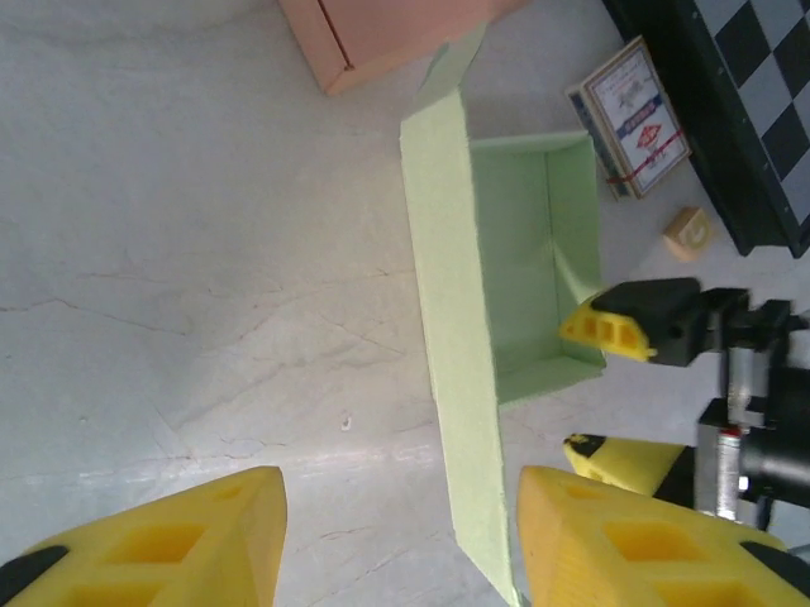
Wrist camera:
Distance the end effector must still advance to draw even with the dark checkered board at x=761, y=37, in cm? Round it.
30 cm
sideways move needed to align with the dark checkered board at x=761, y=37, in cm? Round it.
24 cm right
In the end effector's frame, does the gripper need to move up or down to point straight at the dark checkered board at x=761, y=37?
Up
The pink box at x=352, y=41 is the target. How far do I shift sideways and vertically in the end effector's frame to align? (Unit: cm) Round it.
2 cm left, 8 cm up
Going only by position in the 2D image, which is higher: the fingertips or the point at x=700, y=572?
The fingertips
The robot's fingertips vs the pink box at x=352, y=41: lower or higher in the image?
Lower
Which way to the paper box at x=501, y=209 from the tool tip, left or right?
Right
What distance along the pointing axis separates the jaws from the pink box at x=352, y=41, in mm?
190 mm
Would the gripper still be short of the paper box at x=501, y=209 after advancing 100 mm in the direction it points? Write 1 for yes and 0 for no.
1
